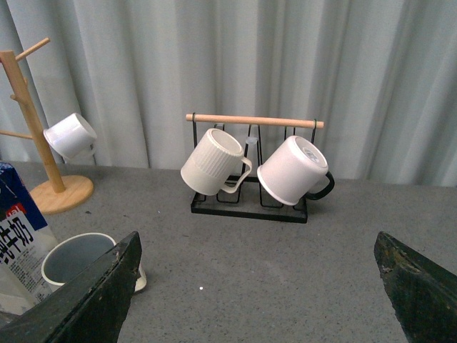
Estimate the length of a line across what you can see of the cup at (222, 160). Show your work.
Physical size ~ 11.5 cm
Edges: (200, 193), (236, 140)
Size in the image = sqrt((236 - 200)**2 + (193 - 140)**2) = 64 px
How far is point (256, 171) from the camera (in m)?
0.56
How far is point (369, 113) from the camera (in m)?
0.59
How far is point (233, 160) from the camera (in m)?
0.48
